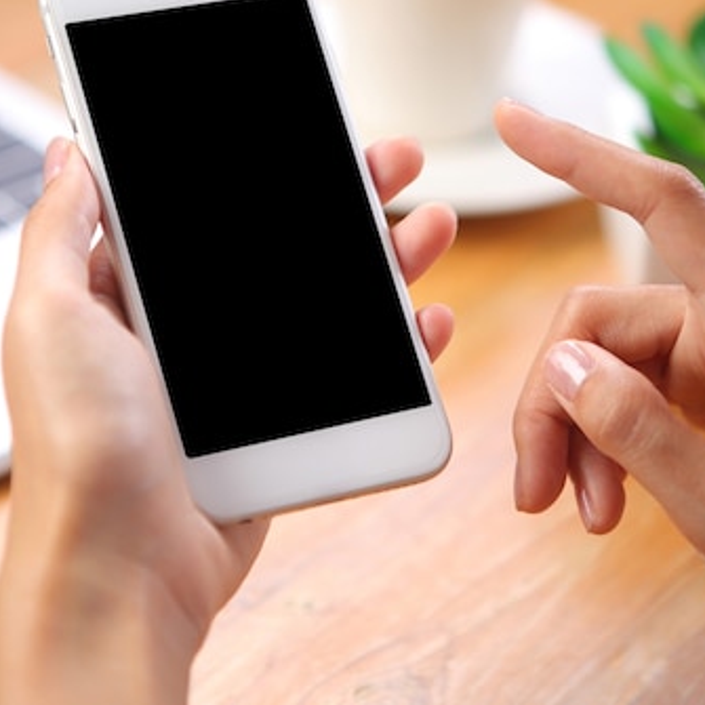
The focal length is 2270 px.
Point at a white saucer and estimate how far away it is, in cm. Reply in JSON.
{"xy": [541, 85], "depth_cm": 79.1}
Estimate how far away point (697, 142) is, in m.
0.668
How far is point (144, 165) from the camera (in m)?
0.588
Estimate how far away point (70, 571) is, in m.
0.523
